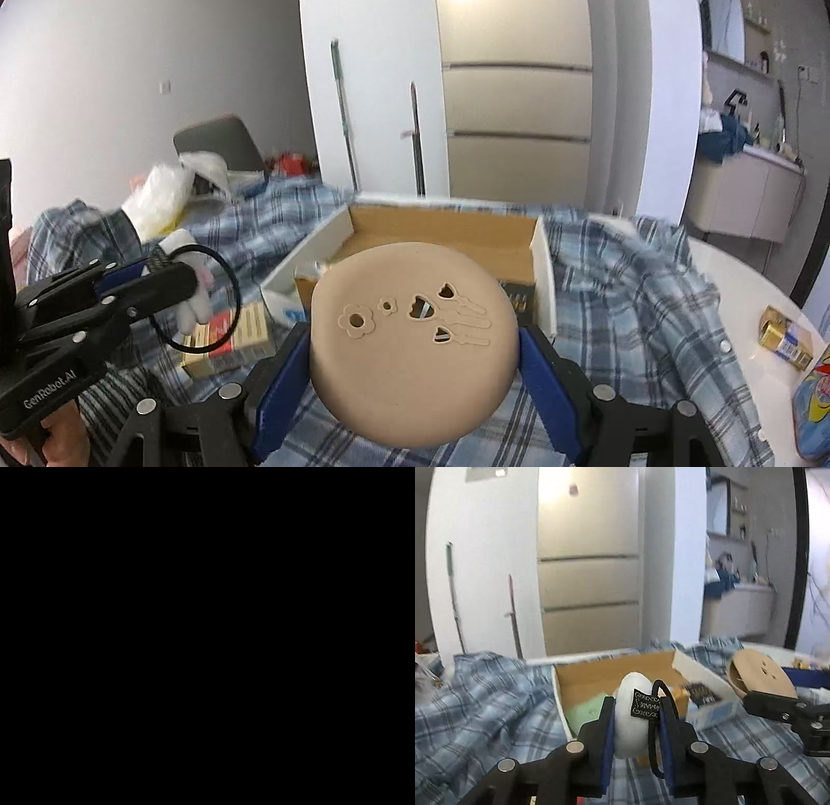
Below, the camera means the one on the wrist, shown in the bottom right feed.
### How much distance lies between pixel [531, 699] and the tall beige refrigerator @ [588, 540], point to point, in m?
0.929 meters

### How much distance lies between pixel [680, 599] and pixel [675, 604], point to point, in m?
0.045 meters

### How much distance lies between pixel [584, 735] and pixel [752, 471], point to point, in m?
2.751 meters

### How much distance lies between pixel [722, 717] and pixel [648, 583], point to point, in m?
1.492 meters

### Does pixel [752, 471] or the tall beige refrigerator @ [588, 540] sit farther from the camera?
Pixel [752, 471]

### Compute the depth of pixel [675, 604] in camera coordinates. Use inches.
55.2 inches

